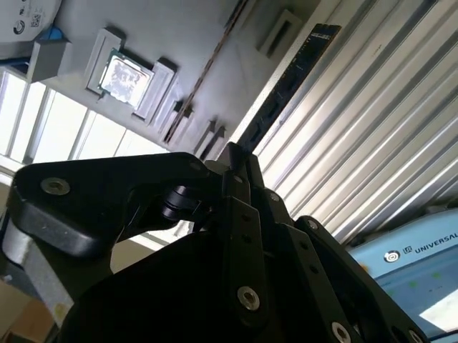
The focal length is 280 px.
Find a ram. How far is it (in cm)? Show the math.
Location: (290, 79)
Edge pixels: (243, 146), (329, 25)
Apparent size = sqrt((329 - 243)^2 + (146 - 25)^2) = 148 px
Physical size: about 7.2 cm
Distance = focal length * physical size / apparent size = 280 * 7.2 / 148 = 13.6 cm
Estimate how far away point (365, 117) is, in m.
0.271
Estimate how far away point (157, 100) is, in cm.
24.6
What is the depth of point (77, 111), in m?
0.268
